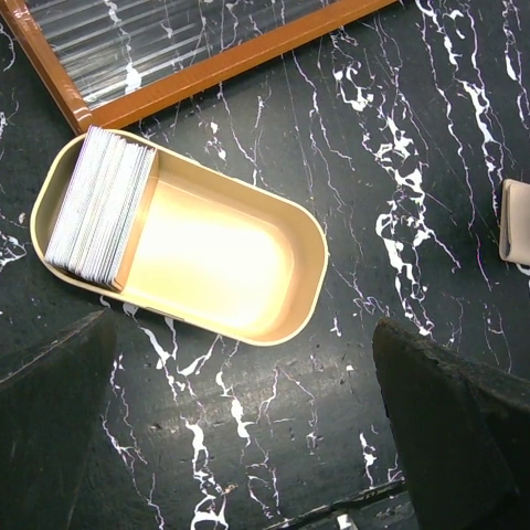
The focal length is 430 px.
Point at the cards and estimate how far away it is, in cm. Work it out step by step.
Position in the image: (102, 207)
Edges: (80, 277), (126, 138)
Size in the image = √((126 − 80)² + (277 − 138)²) = 146 px
Physical size ≈ 8.6 cm
Distance = focal length × physical size ÷ size in the image = 430 × 8.6 ÷ 146 = 25.3 cm
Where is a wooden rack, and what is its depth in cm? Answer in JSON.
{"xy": [234, 61], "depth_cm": 32.0}
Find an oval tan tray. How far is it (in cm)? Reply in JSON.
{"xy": [314, 276], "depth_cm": 30.8}
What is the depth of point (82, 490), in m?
0.285
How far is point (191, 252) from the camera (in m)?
0.316
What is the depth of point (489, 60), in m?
0.421
